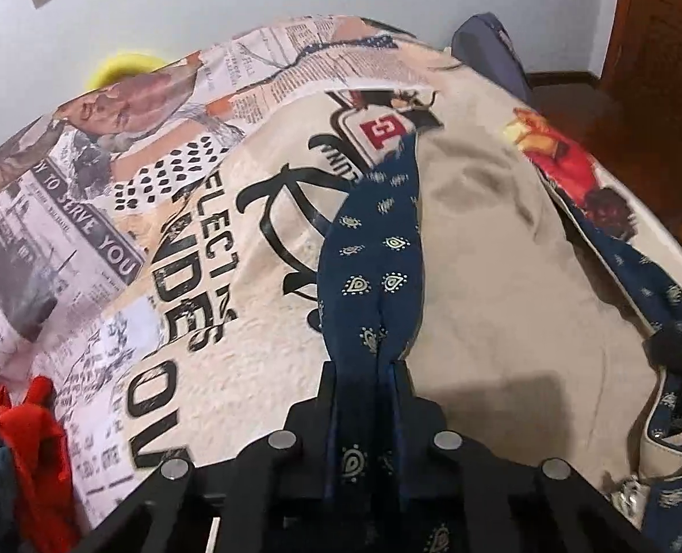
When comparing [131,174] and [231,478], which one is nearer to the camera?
[231,478]

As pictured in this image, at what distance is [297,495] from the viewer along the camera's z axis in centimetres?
6.4

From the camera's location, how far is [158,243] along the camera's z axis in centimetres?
24.5

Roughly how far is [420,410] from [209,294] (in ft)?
0.494

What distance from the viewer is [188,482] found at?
0.205 ft

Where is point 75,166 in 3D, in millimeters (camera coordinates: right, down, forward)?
(-277, -113, 274)

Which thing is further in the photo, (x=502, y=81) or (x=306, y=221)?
(x=502, y=81)

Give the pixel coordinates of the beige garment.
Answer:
(491, 235)

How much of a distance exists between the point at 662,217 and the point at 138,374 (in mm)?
1374

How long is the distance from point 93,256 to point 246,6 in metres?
0.954

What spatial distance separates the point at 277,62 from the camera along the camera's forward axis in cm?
32.1

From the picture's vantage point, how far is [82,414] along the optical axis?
6.04 inches

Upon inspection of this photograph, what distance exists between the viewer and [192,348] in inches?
6.25

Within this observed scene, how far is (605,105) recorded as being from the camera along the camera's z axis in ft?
4.016

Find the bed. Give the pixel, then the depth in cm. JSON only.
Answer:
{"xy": [77, 271], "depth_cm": 23.8}

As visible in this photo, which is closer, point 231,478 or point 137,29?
point 231,478

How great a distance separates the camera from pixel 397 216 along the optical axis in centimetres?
15.7

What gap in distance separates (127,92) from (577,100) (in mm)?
1775

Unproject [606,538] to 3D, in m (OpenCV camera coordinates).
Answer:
(0.050, 0.051, 0.038)
